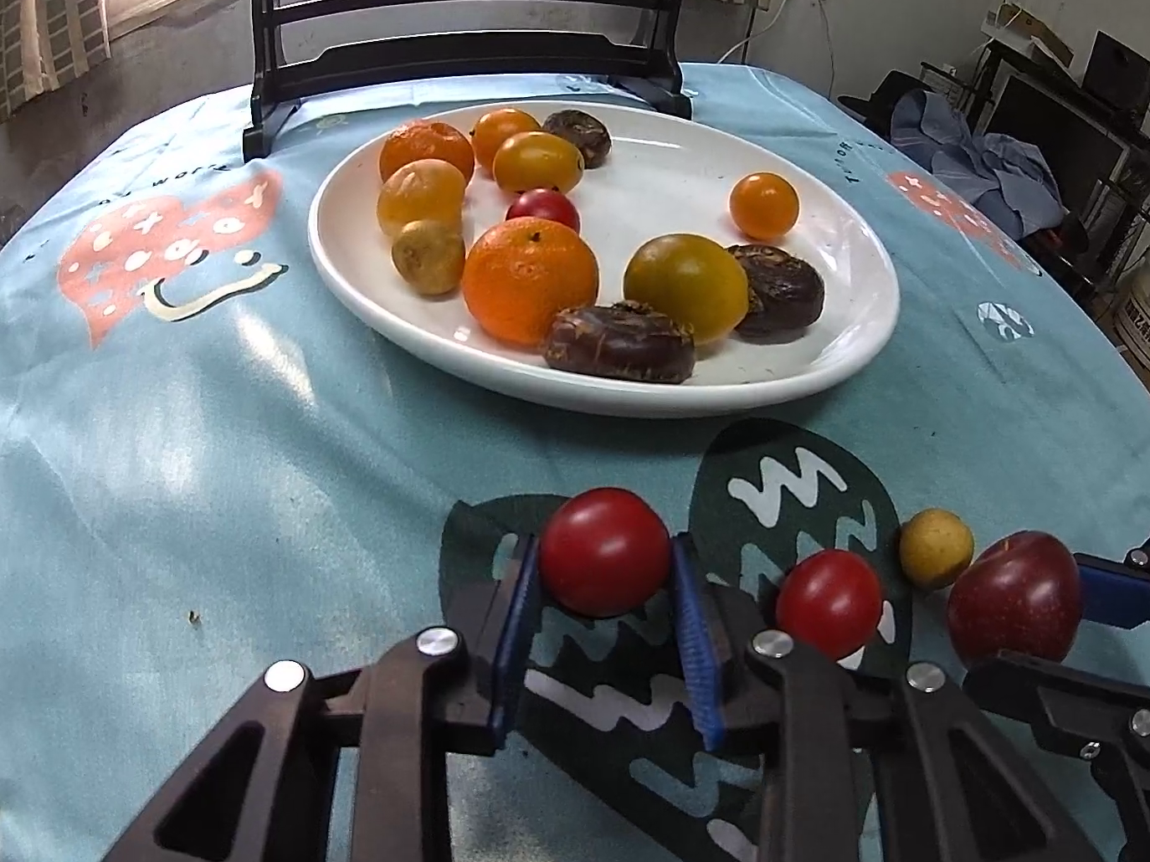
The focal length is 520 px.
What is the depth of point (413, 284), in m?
0.170
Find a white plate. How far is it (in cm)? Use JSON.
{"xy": [838, 219], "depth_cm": 23.5}
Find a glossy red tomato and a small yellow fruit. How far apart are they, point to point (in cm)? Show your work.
Glossy red tomato: at (603, 564), depth ≈ 10.8 cm
Small yellow fruit: at (936, 547), depth ≈ 12.6 cm
Offset across the image ≈ 9.9 cm
Depth offset = 12.6 − 10.8 = 1.8 cm
Total distance = √(offset across the image² + depth offset²) = √(9.9² + 1.8²) = 10.1 cm
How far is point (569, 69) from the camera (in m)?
0.377
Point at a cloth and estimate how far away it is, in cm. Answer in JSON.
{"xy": [185, 470], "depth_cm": 12.1}
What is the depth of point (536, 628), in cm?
11.0
